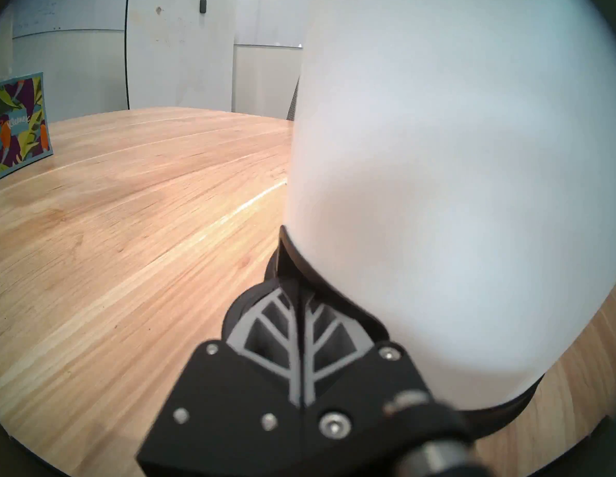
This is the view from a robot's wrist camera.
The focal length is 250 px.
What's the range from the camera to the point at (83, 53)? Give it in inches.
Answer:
It's about 50.2 in away.
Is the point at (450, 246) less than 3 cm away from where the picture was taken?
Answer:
no
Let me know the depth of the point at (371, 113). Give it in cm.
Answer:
That's 6.4 cm.
